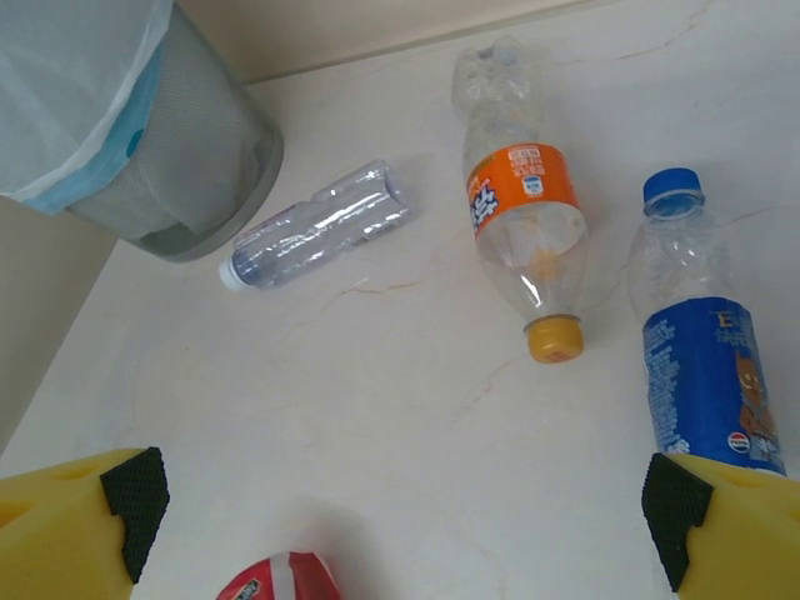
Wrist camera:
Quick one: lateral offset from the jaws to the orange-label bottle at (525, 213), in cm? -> right 7.2 centimetres
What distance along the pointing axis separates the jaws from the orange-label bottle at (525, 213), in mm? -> 215 millimetres
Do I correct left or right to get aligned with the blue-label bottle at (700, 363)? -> right
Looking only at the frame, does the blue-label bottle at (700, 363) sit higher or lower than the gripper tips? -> higher
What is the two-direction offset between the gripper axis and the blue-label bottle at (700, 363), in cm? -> right 13.2 centimetres / down 5.0 centimetres
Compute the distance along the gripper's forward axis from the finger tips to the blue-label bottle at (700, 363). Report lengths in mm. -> 114 millimetres
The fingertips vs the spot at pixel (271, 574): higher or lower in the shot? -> higher
